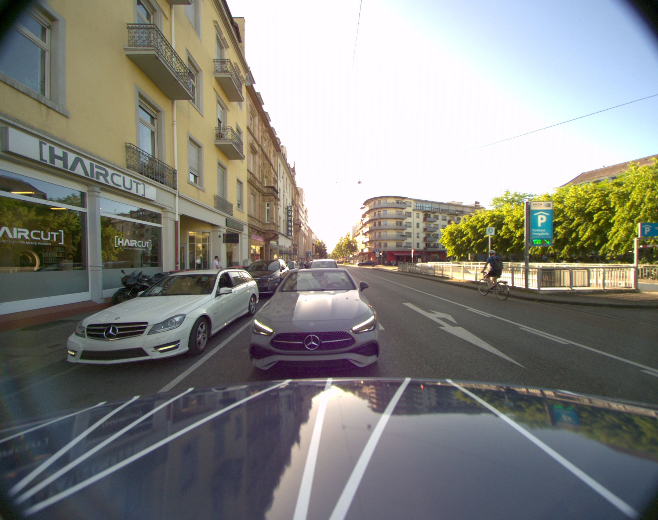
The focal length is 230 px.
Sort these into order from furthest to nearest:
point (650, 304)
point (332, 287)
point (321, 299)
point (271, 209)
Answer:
point (271, 209), point (650, 304), point (332, 287), point (321, 299)

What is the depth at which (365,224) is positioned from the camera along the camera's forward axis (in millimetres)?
72213

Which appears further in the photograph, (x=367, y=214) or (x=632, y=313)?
(x=367, y=214)

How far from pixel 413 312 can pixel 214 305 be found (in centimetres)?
554

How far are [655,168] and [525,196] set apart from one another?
30.4 m

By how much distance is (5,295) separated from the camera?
4.95 m

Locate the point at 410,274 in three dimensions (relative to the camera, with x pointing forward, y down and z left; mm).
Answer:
(22830, 1209, -7884)

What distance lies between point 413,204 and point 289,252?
1636 inches

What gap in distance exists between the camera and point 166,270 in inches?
379

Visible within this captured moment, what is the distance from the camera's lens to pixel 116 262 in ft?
36.5

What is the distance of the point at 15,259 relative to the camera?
8.76m

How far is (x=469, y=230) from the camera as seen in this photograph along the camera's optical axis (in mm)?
29487

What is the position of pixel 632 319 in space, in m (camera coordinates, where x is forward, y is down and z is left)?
(6.49, 1.59, -8.50)

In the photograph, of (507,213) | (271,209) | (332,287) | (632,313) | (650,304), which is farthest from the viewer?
(507,213)

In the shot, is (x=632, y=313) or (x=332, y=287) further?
(x=632, y=313)

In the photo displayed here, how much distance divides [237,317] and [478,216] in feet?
106

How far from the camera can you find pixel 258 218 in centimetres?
2211

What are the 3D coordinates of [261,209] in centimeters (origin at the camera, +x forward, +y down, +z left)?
(2288, -520, 678)

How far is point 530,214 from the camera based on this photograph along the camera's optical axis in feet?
33.5

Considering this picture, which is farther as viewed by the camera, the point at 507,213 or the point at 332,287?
the point at 507,213

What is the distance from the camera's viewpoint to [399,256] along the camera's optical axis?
230ft

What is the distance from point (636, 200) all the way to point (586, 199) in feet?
18.0

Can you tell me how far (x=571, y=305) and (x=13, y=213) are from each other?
20.5 metres
